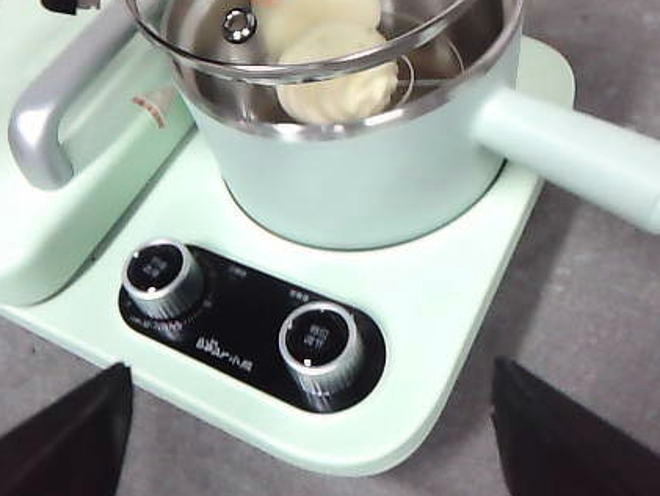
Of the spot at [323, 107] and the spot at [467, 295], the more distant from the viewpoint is the spot at [467, 295].
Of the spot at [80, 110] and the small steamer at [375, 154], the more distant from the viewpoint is the spot at [80, 110].
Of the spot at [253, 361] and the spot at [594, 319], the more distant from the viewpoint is the spot at [594, 319].
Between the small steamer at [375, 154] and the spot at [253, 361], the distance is 10.5 cm.
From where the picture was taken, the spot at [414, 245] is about 32.7 cm away.
